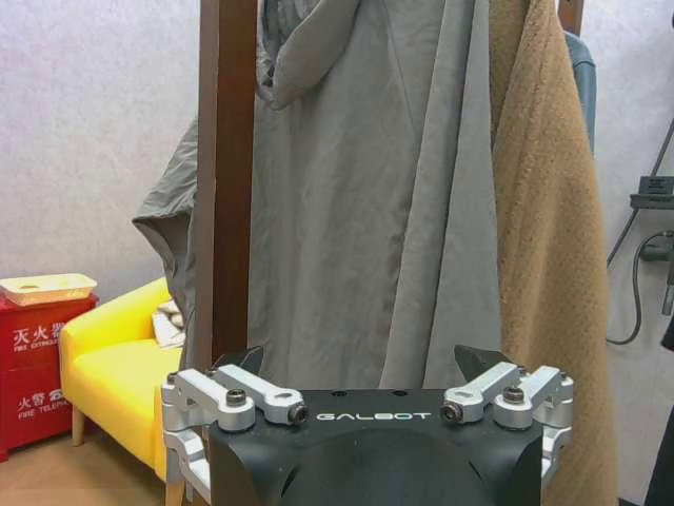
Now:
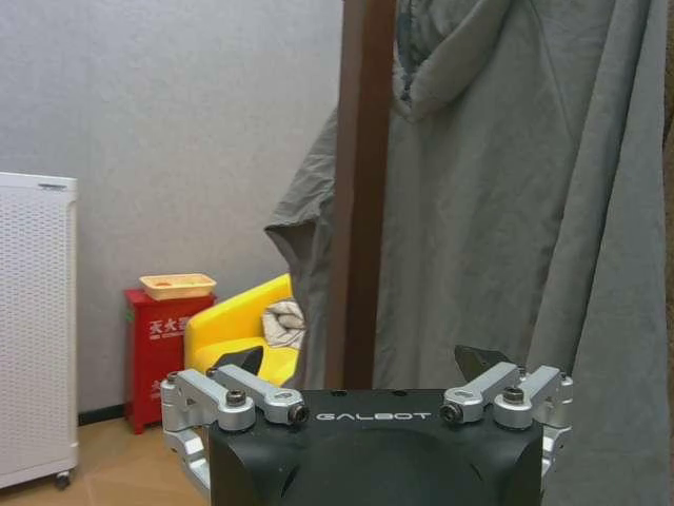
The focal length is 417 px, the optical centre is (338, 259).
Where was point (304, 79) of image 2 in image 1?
hidden
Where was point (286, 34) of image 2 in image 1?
hidden
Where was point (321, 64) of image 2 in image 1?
hidden
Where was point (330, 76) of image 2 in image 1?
hidden
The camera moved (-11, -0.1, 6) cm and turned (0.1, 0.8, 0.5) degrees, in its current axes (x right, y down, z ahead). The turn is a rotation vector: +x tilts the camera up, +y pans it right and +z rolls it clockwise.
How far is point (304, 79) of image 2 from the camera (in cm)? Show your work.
In image 1: hidden, so can't triangulate
Depth ≈ 202.7 cm
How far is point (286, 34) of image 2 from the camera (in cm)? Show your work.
In image 1: hidden, so can't triangulate
Depth ≈ 192.8 cm
